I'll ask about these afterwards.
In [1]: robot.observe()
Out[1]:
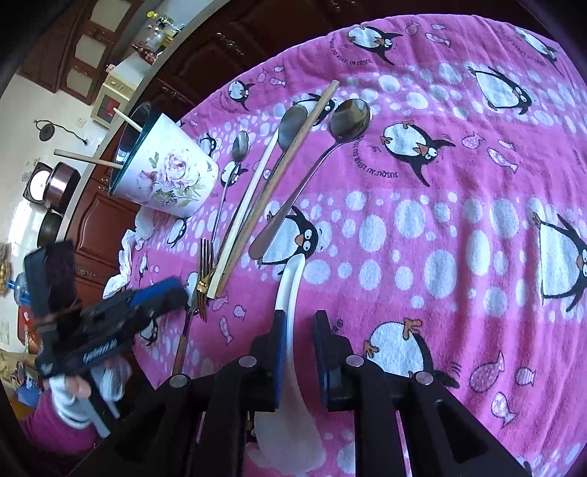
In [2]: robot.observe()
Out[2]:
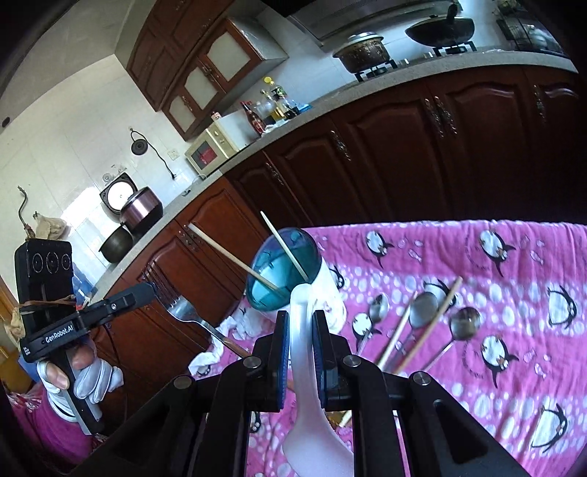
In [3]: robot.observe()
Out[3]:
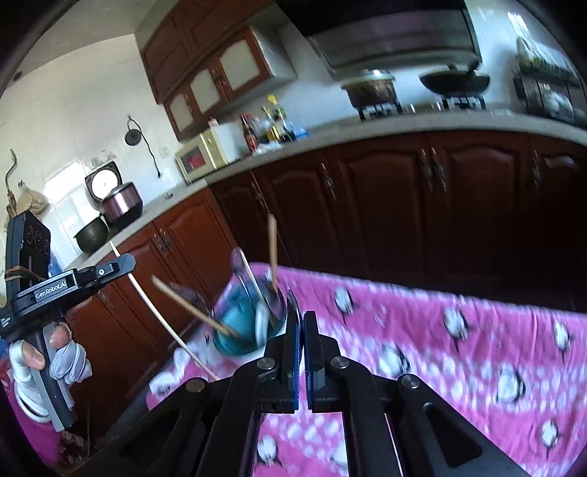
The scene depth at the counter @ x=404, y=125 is 58 centimetres.
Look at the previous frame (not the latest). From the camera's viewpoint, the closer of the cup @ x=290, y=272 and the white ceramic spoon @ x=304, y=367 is the white ceramic spoon.
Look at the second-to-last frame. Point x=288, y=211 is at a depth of 127 centimetres.
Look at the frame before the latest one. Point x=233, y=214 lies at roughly 134 centimetres from the camera.
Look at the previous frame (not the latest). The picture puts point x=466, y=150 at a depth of 56 centimetres.
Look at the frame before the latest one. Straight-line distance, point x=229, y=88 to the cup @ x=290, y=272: 136 centimetres.
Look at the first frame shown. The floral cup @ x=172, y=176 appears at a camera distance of 21 centimetres.
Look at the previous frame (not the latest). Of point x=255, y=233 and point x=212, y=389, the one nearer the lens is point x=212, y=389.
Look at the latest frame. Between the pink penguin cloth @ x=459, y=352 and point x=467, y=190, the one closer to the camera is the pink penguin cloth @ x=459, y=352.
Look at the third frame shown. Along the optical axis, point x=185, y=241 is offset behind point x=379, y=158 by 47 centimetres.
